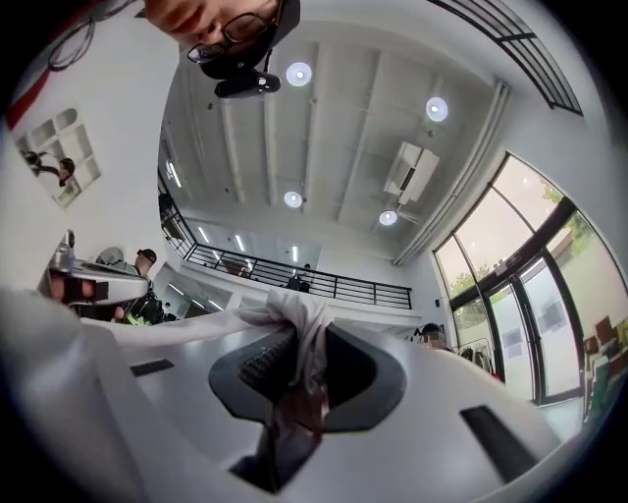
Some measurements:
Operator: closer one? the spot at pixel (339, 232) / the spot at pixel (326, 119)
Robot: The spot at pixel (326, 119).
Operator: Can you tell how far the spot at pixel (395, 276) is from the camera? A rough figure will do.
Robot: 5.1 m.
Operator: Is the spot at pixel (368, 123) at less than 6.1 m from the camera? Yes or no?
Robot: Yes.
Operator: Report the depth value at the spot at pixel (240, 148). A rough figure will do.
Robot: 4.5 m.
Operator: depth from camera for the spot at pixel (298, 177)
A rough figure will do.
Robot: 5.1 m.
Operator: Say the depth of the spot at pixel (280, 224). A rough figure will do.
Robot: 5.9 m.
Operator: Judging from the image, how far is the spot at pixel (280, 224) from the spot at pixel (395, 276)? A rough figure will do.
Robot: 5.0 m.
